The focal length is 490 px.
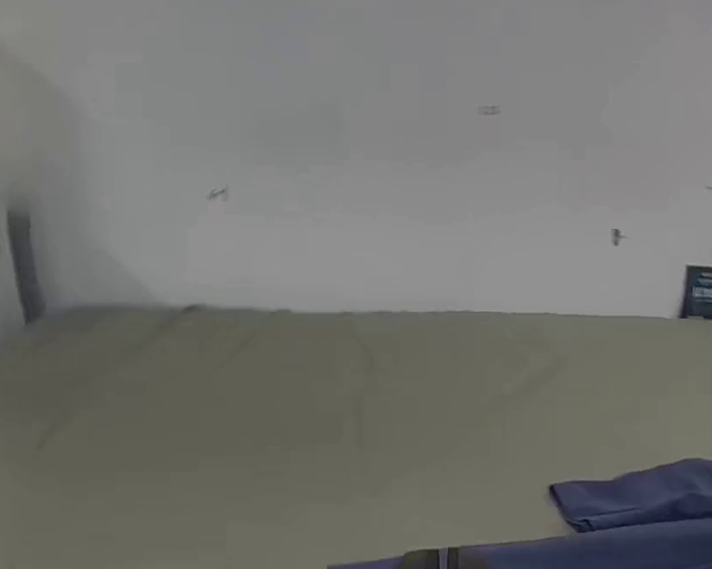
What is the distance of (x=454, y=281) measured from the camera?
118.2 centimetres

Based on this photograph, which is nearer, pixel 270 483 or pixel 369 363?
pixel 270 483

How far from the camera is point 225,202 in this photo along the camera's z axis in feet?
3.919

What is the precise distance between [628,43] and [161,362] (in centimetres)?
120.0

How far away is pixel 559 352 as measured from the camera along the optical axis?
0.780 meters

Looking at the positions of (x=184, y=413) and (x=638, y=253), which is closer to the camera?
(x=184, y=413)

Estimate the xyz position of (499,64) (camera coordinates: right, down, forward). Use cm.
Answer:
(31.0, -51.7, 103.2)

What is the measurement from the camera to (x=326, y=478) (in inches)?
18.66

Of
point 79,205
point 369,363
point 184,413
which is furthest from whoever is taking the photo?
point 79,205

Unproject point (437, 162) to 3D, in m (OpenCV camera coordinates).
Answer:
(0.182, -0.286, 1.112)

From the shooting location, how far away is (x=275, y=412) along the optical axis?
603 millimetres

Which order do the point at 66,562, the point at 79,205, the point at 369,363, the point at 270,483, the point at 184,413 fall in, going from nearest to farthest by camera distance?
the point at 66,562 → the point at 270,483 → the point at 184,413 → the point at 369,363 → the point at 79,205

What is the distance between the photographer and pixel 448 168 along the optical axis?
111.2 centimetres

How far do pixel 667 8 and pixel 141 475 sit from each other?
1400 millimetres

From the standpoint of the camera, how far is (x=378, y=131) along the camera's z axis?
1.109 m

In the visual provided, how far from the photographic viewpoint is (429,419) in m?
0.584

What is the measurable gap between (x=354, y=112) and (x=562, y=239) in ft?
1.916

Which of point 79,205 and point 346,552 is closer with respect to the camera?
point 346,552

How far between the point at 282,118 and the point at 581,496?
1.010 m

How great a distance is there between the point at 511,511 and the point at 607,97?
39.57 inches

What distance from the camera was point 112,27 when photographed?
3.605 feet

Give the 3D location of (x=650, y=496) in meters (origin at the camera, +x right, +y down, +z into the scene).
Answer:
(0.289, 0.210, 0.394)

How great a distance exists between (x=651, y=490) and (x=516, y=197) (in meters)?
0.829
